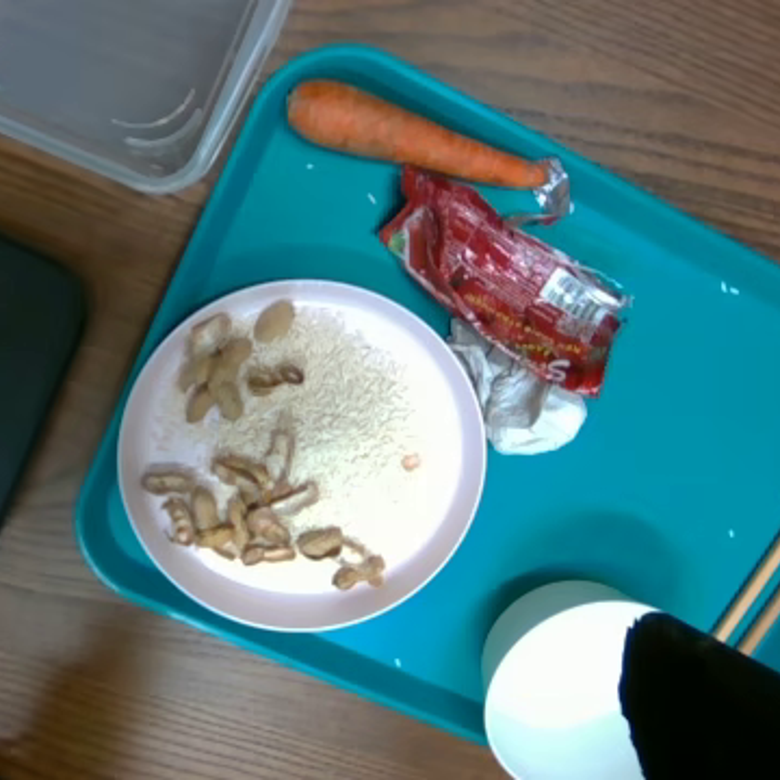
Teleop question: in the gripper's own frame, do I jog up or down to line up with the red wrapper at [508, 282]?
down

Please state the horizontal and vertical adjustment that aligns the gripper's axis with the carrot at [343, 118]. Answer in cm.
2.4 to the right and 4.3 up

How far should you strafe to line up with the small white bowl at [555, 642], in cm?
15.0 to the right

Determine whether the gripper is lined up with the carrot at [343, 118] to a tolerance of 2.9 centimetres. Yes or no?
no

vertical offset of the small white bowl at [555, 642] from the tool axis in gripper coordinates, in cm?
22.9 down

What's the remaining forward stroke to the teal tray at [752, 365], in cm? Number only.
27.5

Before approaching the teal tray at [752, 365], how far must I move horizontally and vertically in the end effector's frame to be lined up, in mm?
250 to the right and 81 down

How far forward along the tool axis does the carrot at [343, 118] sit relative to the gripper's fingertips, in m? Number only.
0.268

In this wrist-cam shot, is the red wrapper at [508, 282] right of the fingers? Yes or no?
yes

